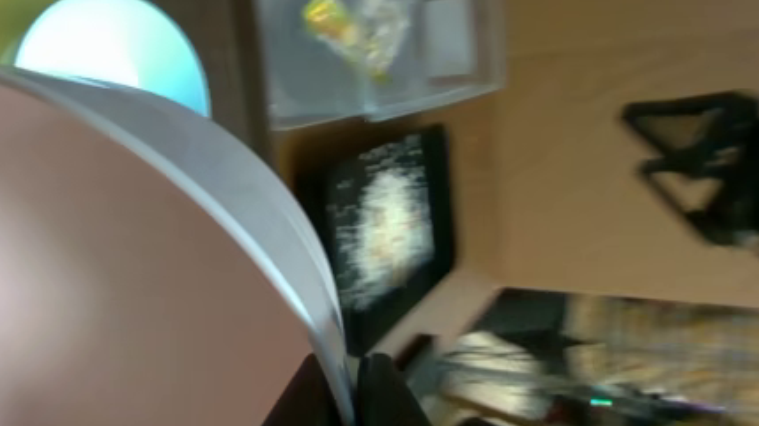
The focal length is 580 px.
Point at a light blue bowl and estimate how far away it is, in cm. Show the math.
Position in the image: (101, 38)
Edges: (38, 21), (199, 63)
Span in pixels = sqrt((199 - 38)^2 + (63 - 21)^2) = 166 px
Actual span: about 9.2 cm
Distance = focal length * actual span / span in pixels = 580 * 9.2 / 166 = 32.1 cm
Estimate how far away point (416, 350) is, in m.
0.72
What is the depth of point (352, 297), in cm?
59.2
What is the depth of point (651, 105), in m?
0.41
